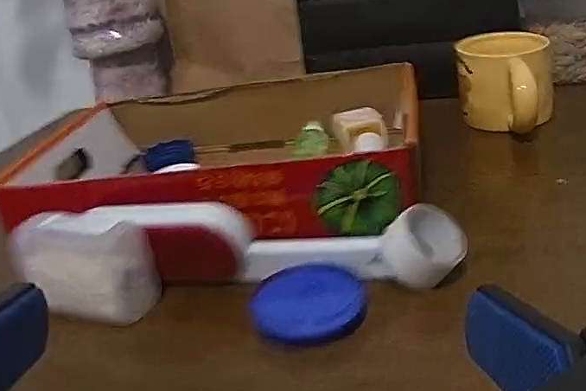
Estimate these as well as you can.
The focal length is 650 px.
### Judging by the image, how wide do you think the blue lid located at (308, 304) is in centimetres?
6.6

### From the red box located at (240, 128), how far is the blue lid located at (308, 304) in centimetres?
32.9

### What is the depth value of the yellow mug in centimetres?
55.4

